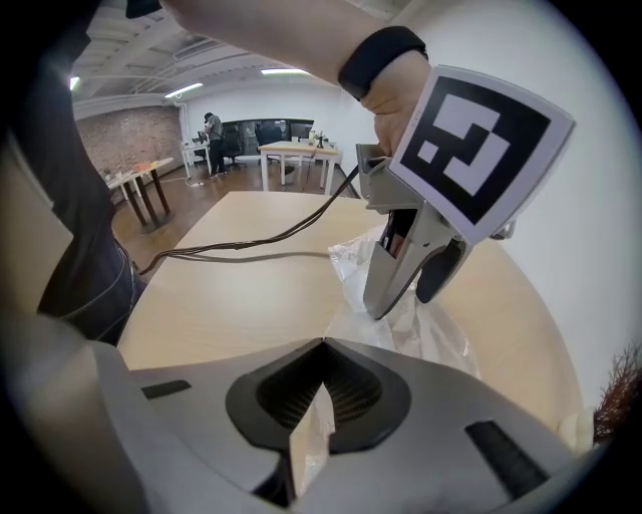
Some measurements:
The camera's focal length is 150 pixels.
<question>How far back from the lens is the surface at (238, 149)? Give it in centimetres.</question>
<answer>Approx. 290.2 centimetres</answer>
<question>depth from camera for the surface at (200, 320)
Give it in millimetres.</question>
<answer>Approx. 141 millimetres</answer>
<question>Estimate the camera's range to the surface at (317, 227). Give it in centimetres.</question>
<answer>Approx. 28.6 centimetres</answer>
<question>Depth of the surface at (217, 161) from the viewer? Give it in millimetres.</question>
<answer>Approx. 2742 millimetres</answer>
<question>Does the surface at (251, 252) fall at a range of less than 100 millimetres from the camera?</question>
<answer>No</answer>
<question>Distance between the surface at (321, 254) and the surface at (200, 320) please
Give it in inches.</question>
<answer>Approx. 7.4 inches</answer>
